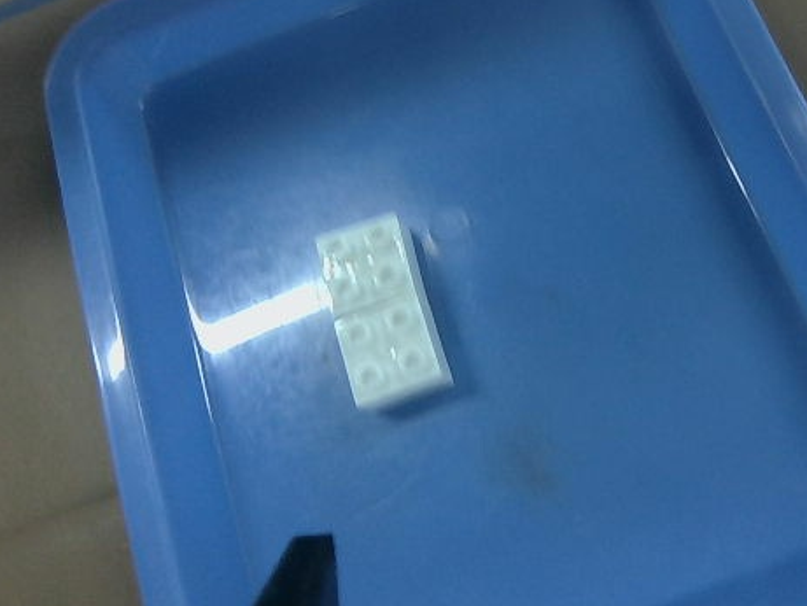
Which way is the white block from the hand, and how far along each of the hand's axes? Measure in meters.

0.06 m to the left / 0.02 m up / 0.13 m forward.

